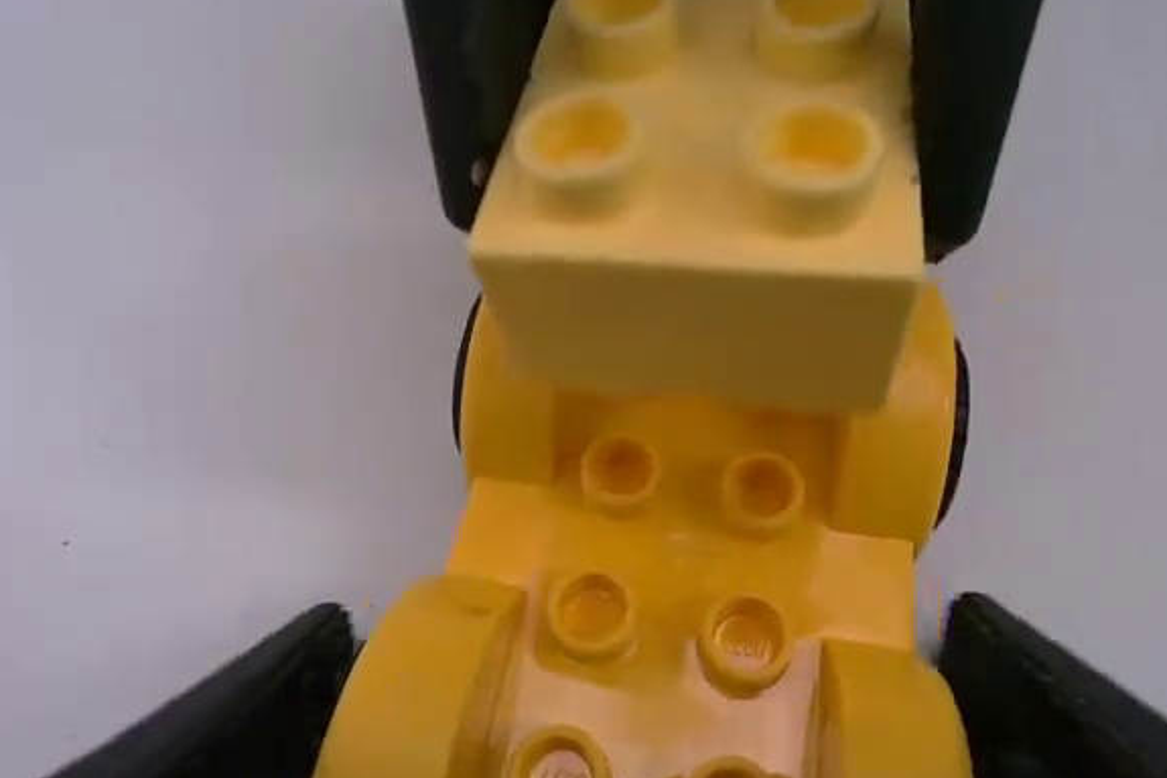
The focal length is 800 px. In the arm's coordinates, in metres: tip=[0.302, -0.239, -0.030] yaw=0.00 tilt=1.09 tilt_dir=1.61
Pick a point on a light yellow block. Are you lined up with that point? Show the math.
Light yellow block: at (699, 224)
Where the gripper would land, going straight down: (650, 642)
Gap right in the picture ~ 0.008 m
Gap up in the picture ~ 0.012 m
Picture right, in the arm's axes = (cos(yaw), sin(yaw)) = (cos(0.00), sin(0.00)) = (1.000, 0.000)
Picture up, in the arm's axes = (-sin(yaw), cos(yaw)) = (0.000, 1.000)
Move = gap right * picture right + gap up * picture up = 0.008 * (1.000, 0.000) + 0.012 * (0.000, 1.000) = (0.008, 0.012) m
Target = tip + move = (0.302, -0.239) + (0.008, 0.012) = (0.310, -0.227) m
Length of the move = sqrt(0.008**2 + 0.012**2) = 0.014 m
Lined up (within 0.02 m)? 0.014 < 0.02, so yes
